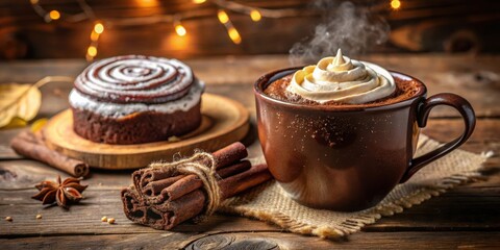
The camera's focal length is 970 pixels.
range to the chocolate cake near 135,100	26.2 in
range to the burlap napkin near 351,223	21.9 in
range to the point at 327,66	23.0 in
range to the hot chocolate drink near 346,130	21.2 in
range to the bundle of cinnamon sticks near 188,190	22.1 in
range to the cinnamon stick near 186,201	21.9 in
